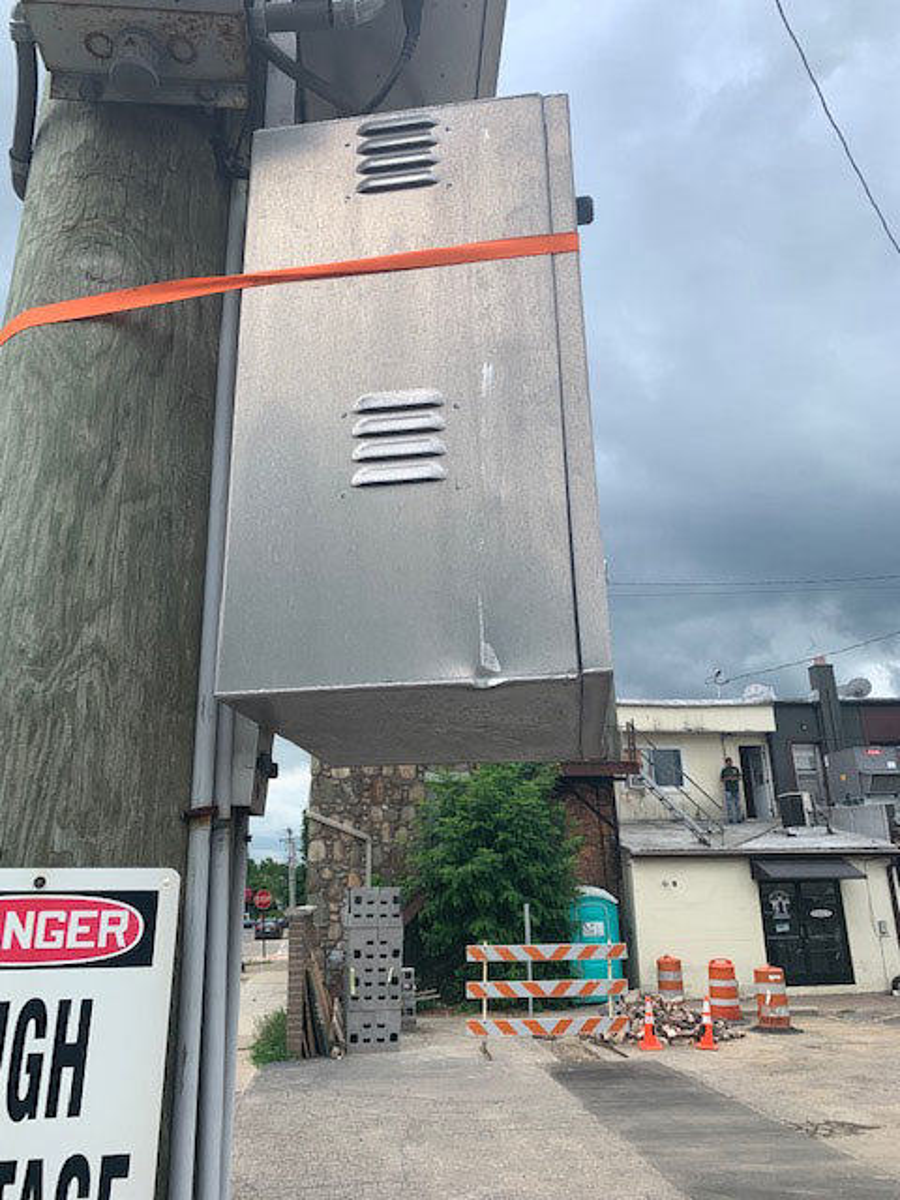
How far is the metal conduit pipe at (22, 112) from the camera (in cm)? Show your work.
Edges: (21, 4), (19, 199)
Physical size ≈ 34.1 cm
Size in pixels = √((21 − 19)² + (199 − 4)²) = 195 px
Focal length ≈ 890 px
Depth = focal length × physical size ÷ size in pixels = 890 × 34.1 ÷ 195 = 155.6 cm
